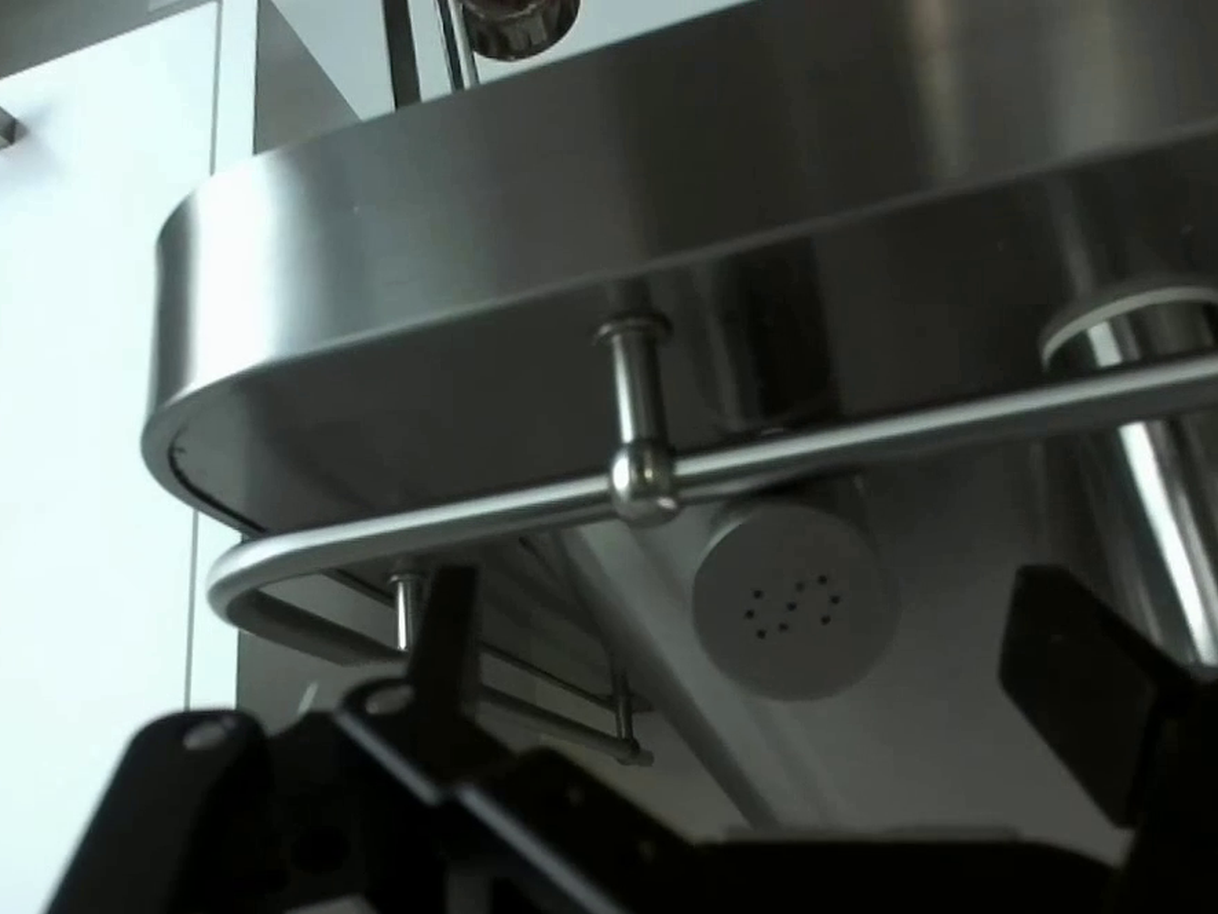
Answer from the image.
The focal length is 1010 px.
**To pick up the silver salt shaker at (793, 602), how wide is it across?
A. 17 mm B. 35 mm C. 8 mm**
B. 35 mm

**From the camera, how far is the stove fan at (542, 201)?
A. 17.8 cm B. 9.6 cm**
A. 17.8 cm

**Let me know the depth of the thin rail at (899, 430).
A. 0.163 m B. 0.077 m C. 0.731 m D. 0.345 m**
A. 0.163 m

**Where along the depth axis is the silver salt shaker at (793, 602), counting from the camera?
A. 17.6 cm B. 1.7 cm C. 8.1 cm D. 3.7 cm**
A. 17.6 cm

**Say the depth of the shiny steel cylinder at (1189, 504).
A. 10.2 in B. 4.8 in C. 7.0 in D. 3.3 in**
C. 7.0 in

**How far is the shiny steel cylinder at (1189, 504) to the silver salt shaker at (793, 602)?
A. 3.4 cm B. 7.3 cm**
B. 7.3 cm

